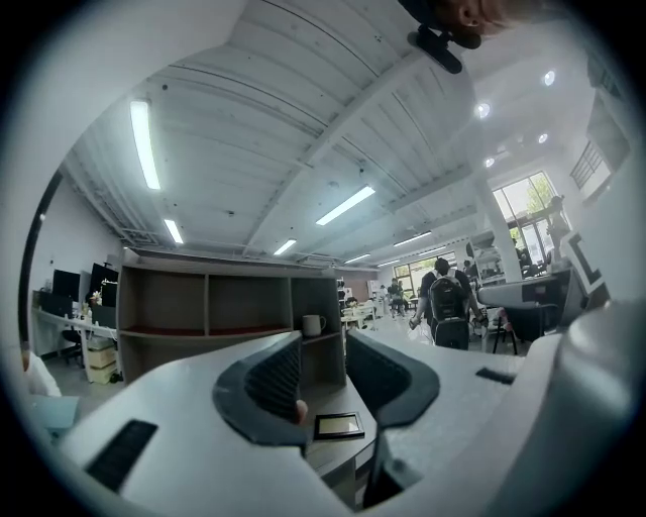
Query: Checking: how far is the surface at <230, 279> from my camera right now?
1: 0.4 feet
2: 0.2 feet
3: 0.9 feet
4: 1.9 feet
Result: 4
Query: Checking: how far is the surface at <234, 141> from my camera right now?
1: 4.5 feet
2: 3.0 feet
Result: 1
Query: Checking: how far is the surface at <214, 229> from my camera right now?
1: 4.8 feet
2: 10.4 feet
Result: 2
Query: Checking: how far is the surface at <453, 176> from my camera right now?
1: 6.3 feet
2: 3.6 feet
3: 1.1 feet
4: 2.0 feet
Result: 1
Query: Checking: how far is the surface at <423, 190> from my camera right now?
1: 13.5 feet
2: 23.4 feet
3: 7.8 feet
Result: 3
Query: Checking: how far is the surface at <360, 214> from my camera right now?
1: 16.0 feet
2: 10.8 feet
Result: 2
Query: Please give distance of the surface at <423, 190> from the surface at <230, 279>.
1: 5.2 feet
2: 10.3 feet
Result: 2
